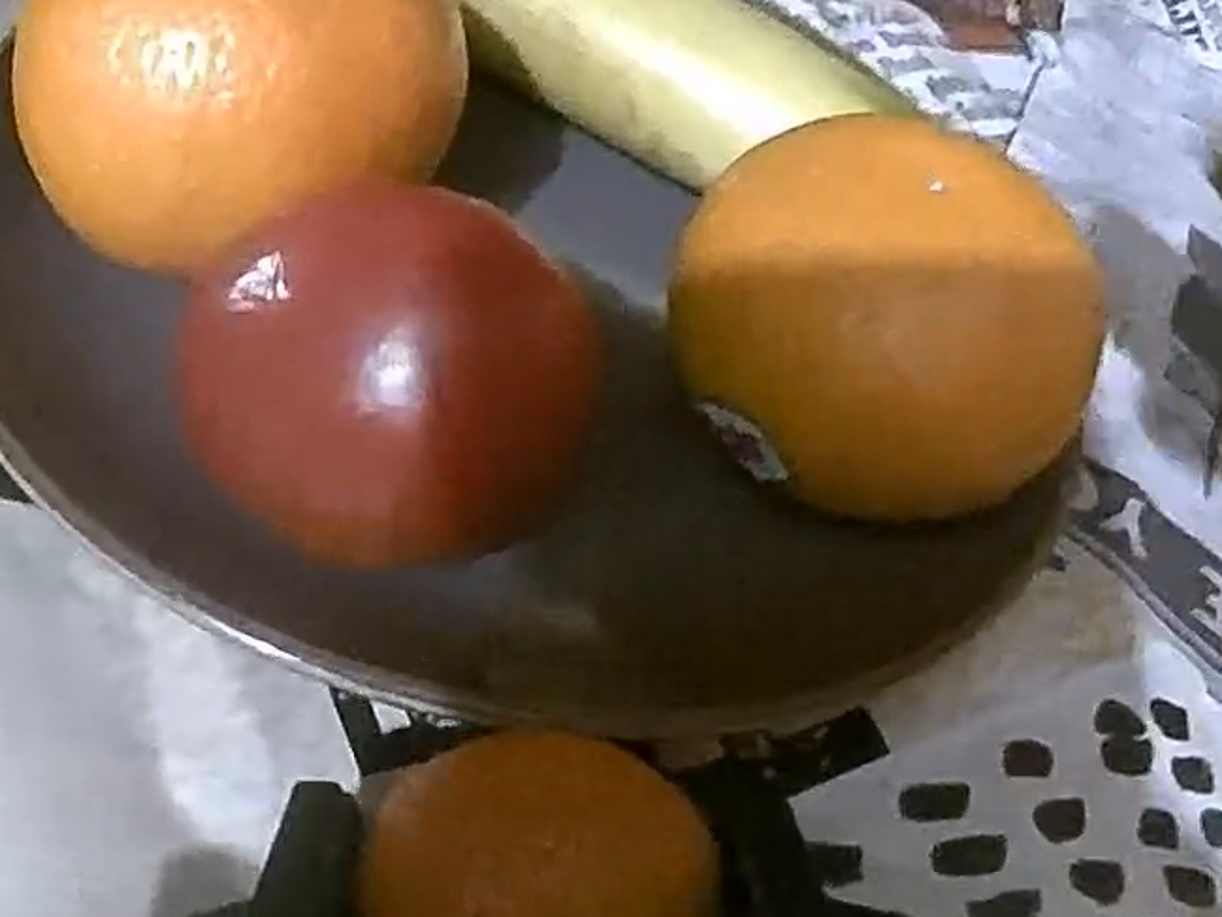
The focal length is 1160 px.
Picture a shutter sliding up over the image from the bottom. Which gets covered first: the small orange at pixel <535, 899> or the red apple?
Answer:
The small orange
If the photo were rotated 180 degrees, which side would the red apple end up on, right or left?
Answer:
Right
